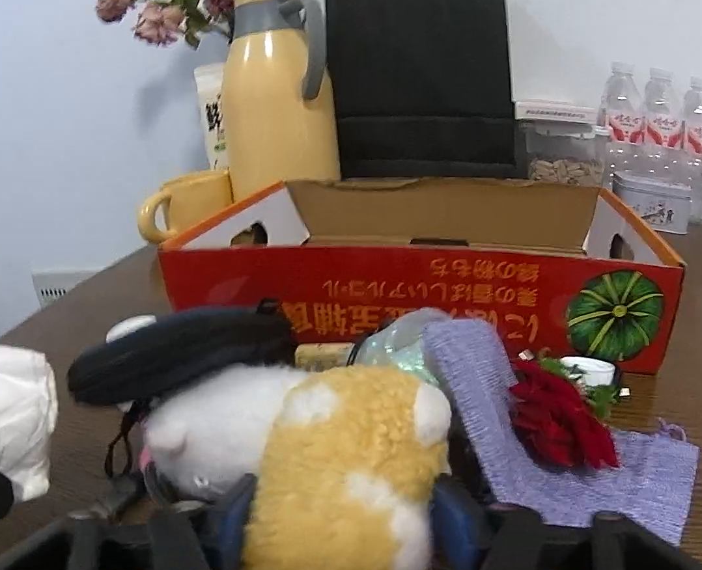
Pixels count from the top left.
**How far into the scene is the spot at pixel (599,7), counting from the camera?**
57.0 cm.

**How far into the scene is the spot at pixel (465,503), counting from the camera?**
9.9 cm.

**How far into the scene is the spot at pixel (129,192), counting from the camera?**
96.5 cm.

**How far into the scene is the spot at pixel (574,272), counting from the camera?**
24.1 cm.

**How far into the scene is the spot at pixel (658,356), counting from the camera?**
24.6 cm.

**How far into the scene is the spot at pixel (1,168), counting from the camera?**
106.8 cm.

